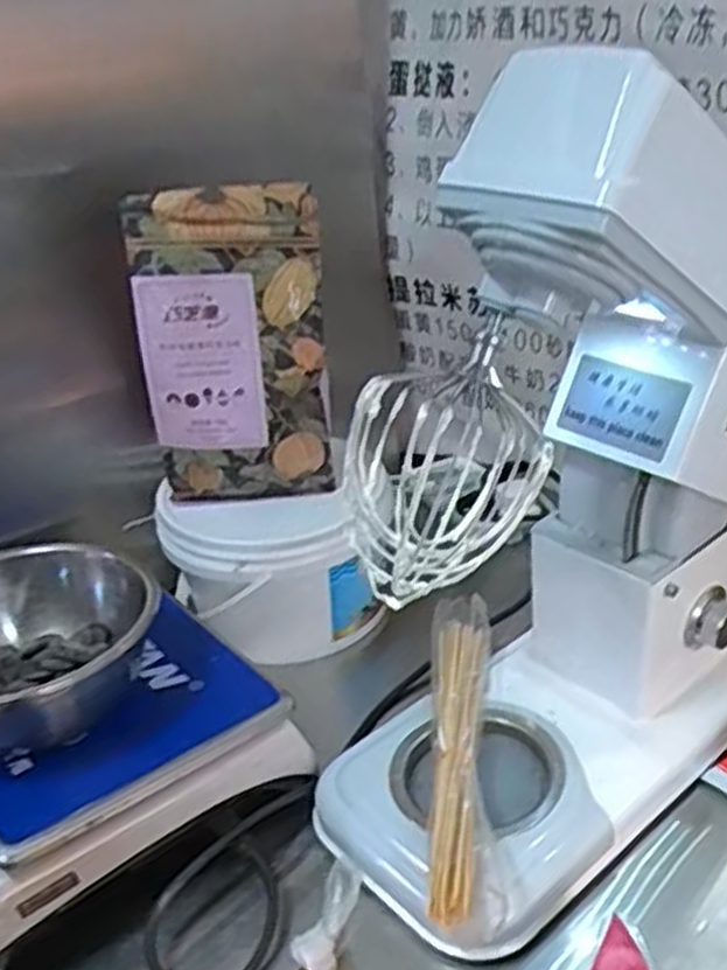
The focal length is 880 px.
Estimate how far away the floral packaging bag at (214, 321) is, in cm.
82.0
